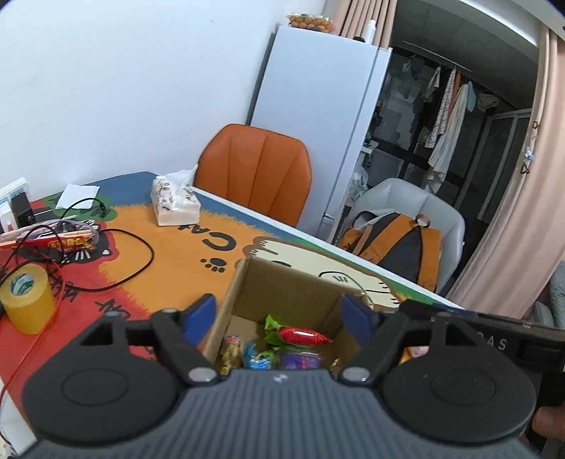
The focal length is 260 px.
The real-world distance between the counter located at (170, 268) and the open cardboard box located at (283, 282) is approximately 20 centimeters.
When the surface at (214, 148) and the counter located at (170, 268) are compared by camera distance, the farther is the surface at (214, 148).
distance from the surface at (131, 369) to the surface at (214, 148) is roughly 106 centimeters
